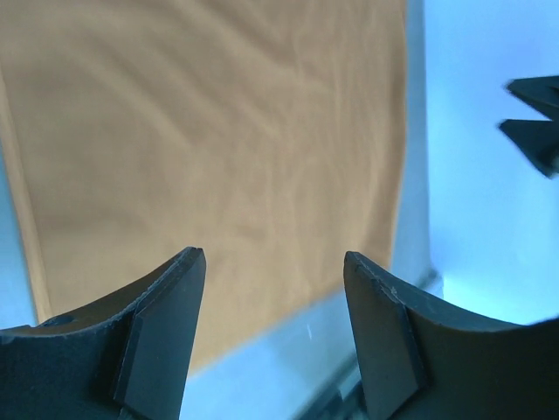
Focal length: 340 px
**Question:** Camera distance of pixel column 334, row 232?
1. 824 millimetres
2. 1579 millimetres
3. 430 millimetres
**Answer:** 3

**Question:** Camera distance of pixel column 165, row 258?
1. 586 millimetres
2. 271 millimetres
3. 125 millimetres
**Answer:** 2

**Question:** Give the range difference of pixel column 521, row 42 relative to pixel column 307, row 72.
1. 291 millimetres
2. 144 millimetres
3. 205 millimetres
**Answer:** 2

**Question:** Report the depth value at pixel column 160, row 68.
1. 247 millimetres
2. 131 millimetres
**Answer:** 1

